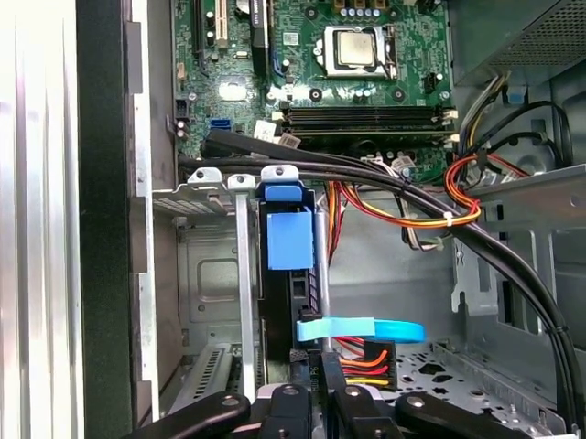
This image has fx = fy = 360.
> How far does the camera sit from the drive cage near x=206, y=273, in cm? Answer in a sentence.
The distance from the camera to the drive cage near x=206, y=273 is 31.3 cm.
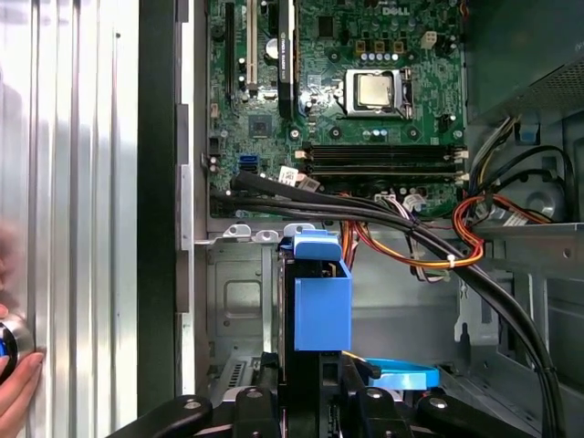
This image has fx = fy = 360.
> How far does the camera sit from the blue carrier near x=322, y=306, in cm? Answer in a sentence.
The distance from the camera to the blue carrier near x=322, y=306 is 12.2 cm.
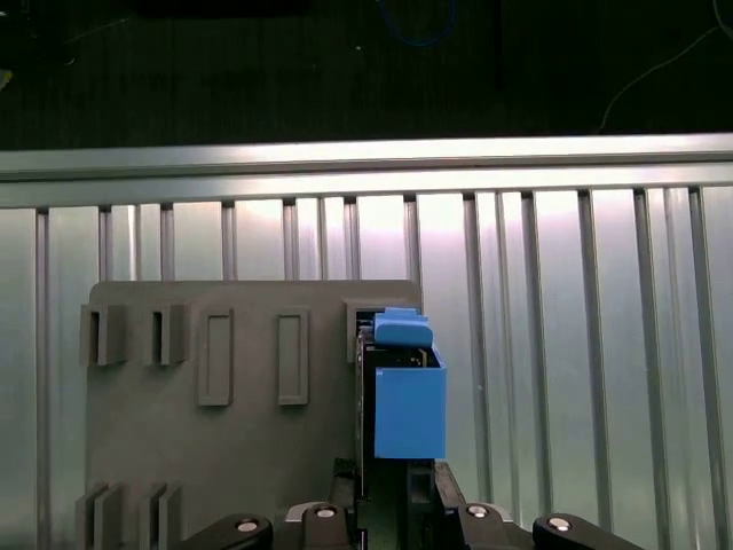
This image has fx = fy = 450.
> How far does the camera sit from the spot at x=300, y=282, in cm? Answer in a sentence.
The distance from the camera to the spot at x=300, y=282 is 28.2 cm.
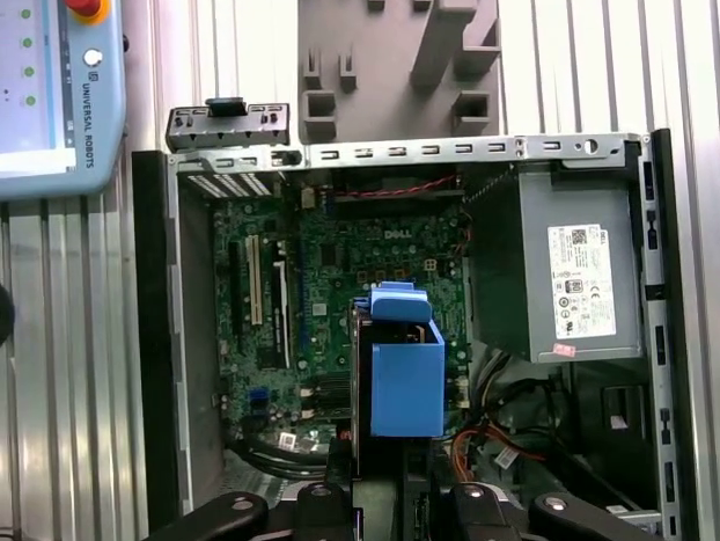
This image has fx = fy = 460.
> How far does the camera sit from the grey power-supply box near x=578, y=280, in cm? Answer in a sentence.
The distance from the camera to the grey power-supply box near x=578, y=280 is 31.4 cm.
